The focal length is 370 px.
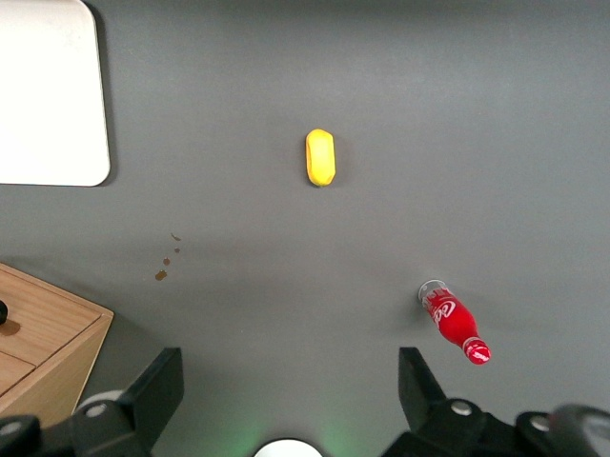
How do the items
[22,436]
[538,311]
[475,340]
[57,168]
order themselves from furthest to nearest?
[538,311]
[57,168]
[475,340]
[22,436]

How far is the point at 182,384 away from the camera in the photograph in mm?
144

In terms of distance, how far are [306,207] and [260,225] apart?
80 millimetres

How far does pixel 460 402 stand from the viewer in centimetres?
9.4

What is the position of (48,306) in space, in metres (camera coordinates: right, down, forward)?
(-0.408, 0.121, 0.568)

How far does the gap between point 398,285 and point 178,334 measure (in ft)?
1.289

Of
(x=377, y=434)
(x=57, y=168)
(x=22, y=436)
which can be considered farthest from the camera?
(x=377, y=434)

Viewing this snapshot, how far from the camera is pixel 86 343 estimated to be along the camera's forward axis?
555 mm

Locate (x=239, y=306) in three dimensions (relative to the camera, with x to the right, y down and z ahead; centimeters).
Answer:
(-12.0, 13.3, 63.1)

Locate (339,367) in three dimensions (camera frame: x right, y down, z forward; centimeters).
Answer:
(5.5, 25.0, 66.2)

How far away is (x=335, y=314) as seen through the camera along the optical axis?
0.637m

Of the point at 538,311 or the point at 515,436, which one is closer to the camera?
the point at 515,436

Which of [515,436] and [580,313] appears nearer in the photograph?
[515,436]

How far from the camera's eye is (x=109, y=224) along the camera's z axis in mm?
595

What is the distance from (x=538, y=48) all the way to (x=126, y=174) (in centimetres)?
65.6

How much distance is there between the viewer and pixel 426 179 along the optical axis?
584mm

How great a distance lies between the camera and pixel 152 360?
2.147 ft

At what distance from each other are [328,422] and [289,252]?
34.3cm

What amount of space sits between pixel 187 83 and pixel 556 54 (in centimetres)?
55.2

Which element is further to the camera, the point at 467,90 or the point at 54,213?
the point at 54,213

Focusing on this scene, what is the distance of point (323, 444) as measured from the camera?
701 millimetres

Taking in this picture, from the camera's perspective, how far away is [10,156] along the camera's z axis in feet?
1.854

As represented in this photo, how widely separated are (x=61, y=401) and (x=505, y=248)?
76.0cm
